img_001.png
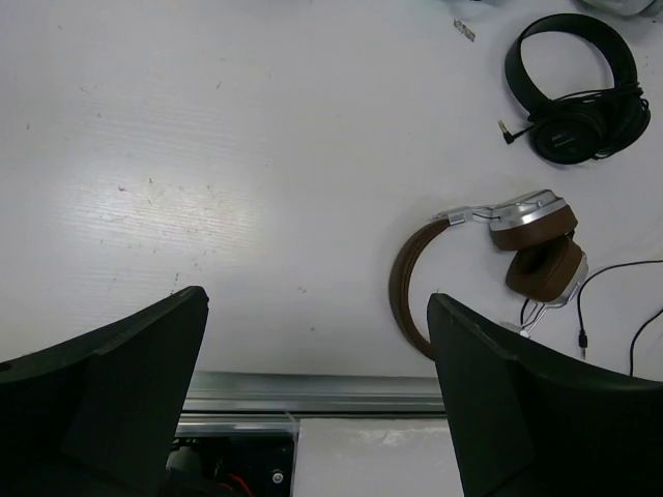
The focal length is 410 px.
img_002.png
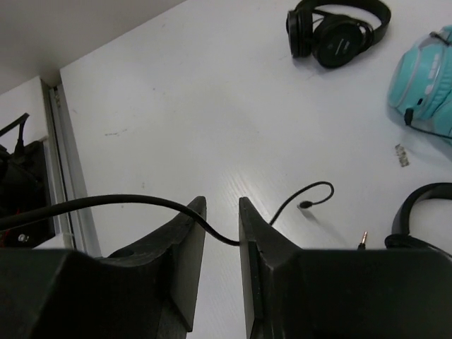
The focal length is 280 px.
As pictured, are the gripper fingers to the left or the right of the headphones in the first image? Left.
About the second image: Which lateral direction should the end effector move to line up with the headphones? Right.
